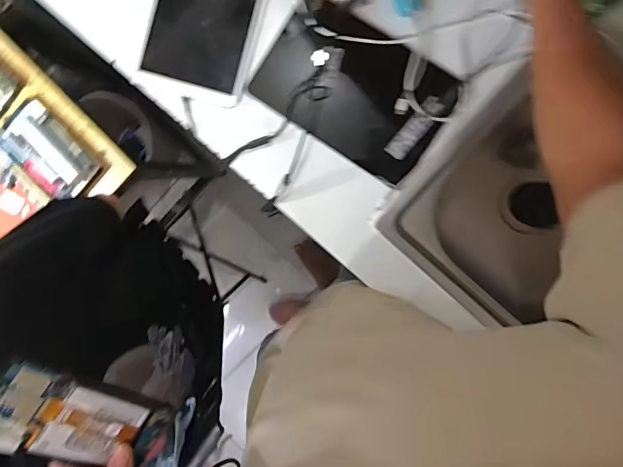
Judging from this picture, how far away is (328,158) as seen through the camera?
66.7 centimetres

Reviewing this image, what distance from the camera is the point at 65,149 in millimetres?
761

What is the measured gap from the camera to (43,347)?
59.7 centimetres

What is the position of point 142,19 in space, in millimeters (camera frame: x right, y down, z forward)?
(-259, -329, 646)

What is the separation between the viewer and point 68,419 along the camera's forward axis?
37.1cm

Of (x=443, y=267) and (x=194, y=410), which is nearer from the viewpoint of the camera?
(x=443, y=267)

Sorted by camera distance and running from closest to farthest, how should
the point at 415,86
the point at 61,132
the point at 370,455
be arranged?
1. the point at 370,455
2. the point at 415,86
3. the point at 61,132

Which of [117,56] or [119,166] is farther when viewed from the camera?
[119,166]

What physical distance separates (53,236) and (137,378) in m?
0.24

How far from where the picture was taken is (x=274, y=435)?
16.73 inches

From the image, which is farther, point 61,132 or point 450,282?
point 61,132

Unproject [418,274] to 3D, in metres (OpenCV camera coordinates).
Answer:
(0.155, 0.058, 0.674)

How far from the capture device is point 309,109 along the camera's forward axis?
69.2 centimetres

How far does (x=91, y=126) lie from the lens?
0.78m

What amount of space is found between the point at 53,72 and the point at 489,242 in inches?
39.67

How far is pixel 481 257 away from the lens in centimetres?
79.0

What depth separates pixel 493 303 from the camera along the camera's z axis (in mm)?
664

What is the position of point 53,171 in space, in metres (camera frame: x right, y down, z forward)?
(-0.454, -0.110, 0.756)

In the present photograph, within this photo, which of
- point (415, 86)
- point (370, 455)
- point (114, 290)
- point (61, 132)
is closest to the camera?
point (370, 455)

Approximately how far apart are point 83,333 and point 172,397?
0.542 feet

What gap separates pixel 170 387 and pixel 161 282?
171 millimetres

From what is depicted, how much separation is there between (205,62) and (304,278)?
88.9 cm

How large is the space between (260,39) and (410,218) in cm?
35.0
